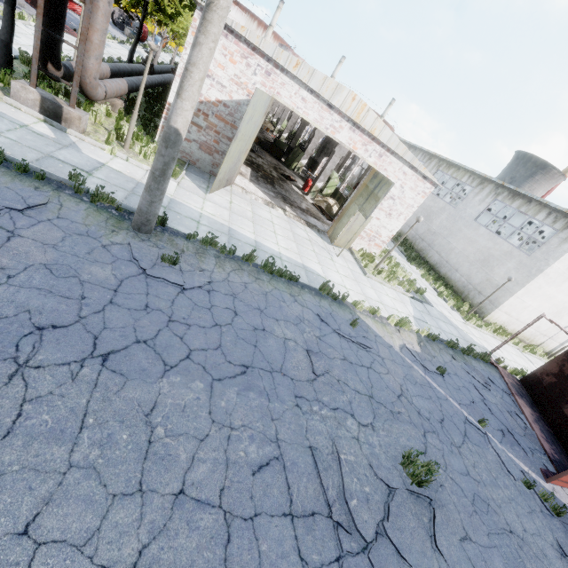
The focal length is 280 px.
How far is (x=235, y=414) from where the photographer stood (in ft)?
15.2

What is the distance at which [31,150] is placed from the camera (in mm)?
7059

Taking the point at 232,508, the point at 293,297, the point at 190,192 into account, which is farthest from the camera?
the point at 190,192

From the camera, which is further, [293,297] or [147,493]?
[293,297]

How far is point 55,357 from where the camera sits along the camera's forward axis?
3.85m

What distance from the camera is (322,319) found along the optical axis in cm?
833

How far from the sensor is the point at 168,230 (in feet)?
25.0

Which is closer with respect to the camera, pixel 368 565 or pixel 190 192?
pixel 368 565

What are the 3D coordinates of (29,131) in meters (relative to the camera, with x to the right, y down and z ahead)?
(-6.84, -4.09, 7.64)

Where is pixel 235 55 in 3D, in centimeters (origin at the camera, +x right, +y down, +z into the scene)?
(-177, -839, 1042)

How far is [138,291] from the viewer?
5488 mm

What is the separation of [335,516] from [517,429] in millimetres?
9230

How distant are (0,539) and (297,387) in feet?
14.2

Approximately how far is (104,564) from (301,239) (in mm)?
11347

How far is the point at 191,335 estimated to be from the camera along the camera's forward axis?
5.35 meters

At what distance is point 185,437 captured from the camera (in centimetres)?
396

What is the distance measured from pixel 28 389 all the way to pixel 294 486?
377 centimetres

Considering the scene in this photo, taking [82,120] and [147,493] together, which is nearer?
[147,493]

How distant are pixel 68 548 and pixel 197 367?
8.24ft

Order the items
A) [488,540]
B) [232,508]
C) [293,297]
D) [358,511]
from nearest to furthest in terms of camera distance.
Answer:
1. [232,508]
2. [358,511]
3. [488,540]
4. [293,297]

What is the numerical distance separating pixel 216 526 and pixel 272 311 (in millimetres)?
4573

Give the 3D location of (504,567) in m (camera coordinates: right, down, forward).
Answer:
(4.02, 5.16, 5.17)

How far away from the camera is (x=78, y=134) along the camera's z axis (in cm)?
873
